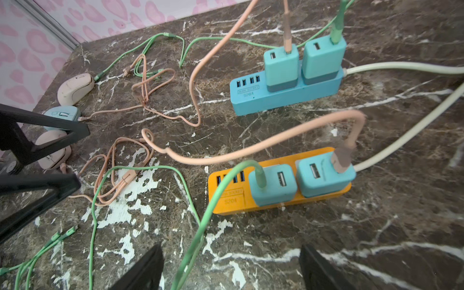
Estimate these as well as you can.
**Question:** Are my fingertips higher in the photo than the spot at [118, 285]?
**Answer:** Yes.

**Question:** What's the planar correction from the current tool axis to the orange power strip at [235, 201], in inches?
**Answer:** It's 0.2 inches right and 2.2 inches down.

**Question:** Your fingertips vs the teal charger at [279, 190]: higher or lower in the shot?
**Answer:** In the shot, the fingertips appear lower than the teal charger at [279, 190].

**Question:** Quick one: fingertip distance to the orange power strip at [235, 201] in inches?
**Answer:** Distance is 3.9 inches.

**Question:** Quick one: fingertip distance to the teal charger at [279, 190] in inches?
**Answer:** Distance is 2.5 inches.

